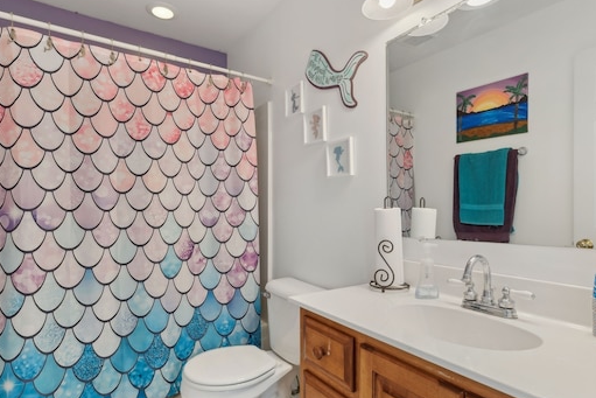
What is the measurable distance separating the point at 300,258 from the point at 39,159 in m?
1.41

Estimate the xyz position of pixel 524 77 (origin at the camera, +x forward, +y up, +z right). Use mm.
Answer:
(1100, 383, 717)

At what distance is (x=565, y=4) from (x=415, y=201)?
2.47 feet

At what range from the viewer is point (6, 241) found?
1485 millimetres

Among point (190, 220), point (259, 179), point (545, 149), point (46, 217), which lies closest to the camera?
point (545, 149)

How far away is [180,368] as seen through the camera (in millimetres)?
1866

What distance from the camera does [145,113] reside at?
1825 millimetres

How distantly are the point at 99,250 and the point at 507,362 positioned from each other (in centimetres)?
175

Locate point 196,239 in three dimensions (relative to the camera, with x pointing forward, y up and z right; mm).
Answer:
(1932, -238, -586)

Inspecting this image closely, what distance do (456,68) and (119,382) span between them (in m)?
2.14

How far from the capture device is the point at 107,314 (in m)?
1.69

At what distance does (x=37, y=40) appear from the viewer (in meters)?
1.57

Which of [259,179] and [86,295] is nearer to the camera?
[86,295]

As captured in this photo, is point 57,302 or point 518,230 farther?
point 57,302

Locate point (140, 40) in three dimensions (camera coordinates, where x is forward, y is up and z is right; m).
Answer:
(2.52, 1.16, -1.16)

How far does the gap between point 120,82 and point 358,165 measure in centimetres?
129

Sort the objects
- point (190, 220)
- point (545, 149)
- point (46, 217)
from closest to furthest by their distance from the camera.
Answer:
point (545, 149) < point (46, 217) < point (190, 220)

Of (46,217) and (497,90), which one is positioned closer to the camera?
(497,90)

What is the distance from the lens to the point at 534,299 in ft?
3.33

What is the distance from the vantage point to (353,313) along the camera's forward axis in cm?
104

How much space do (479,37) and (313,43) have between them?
920 mm

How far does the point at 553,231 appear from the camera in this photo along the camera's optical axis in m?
1.02

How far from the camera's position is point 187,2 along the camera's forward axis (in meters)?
2.17
